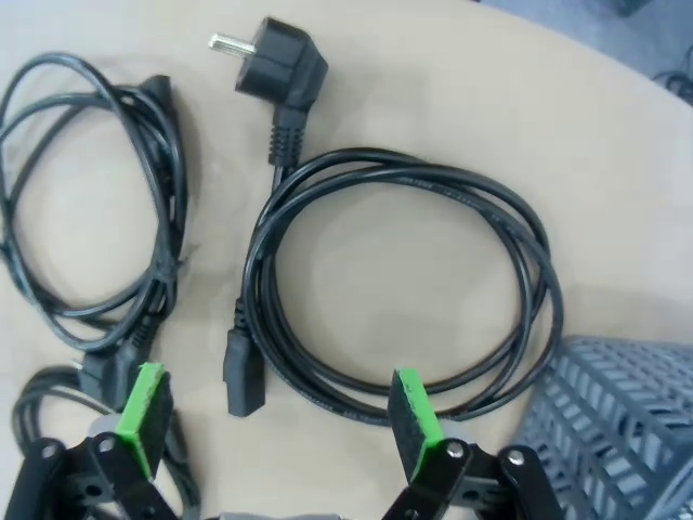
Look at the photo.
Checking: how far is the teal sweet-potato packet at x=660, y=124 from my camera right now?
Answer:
I don't see a teal sweet-potato packet.
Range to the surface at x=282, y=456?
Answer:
Approx. 22.7 centimeters.
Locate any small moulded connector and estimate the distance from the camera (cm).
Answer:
x=244, y=375, 19.3 centimeters
